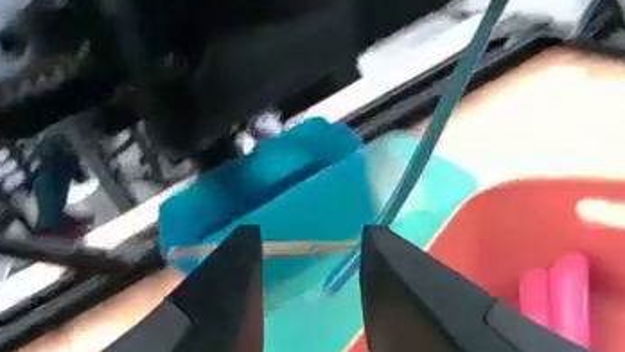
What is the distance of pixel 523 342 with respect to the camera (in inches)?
2.61

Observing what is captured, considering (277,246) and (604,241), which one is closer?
(604,241)

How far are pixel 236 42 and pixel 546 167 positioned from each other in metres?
0.404

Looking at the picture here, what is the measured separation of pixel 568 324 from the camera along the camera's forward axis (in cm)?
30.4

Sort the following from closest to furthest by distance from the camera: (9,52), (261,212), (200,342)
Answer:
(200,342) < (9,52) < (261,212)

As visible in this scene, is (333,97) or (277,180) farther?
(333,97)

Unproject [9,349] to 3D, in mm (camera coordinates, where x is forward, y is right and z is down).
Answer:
(580, -314, 180)

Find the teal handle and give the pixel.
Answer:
[440, 106]

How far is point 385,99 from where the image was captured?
2.243 feet

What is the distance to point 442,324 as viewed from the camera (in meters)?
0.073

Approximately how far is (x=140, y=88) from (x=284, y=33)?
0.095 ft

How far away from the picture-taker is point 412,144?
1.517ft

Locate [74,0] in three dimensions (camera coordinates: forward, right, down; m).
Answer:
(0.103, -0.044, -0.032)

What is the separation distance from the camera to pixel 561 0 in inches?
120.92

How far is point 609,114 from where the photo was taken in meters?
0.491

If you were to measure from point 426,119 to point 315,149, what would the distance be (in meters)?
0.128

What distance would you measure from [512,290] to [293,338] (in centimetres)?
13.2

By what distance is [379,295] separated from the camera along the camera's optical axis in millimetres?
98
